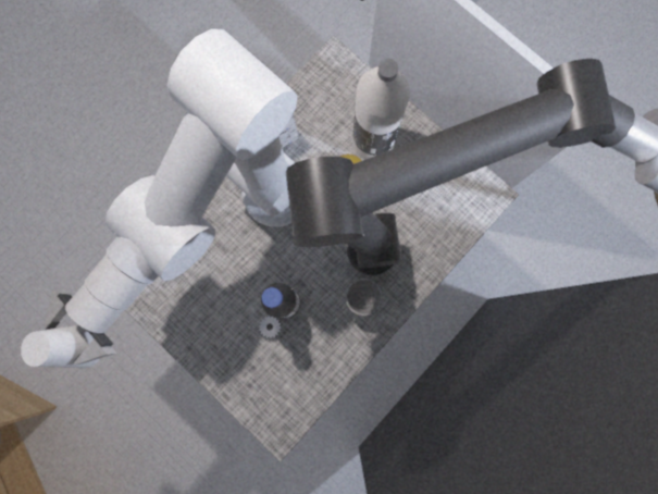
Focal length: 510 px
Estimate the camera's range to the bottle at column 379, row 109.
~81.9 cm.
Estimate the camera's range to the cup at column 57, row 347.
~68.9 cm.
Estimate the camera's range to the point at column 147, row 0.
~213.2 cm.
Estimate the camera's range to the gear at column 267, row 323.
~99.3 cm.
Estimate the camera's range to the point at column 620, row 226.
~196.8 cm.
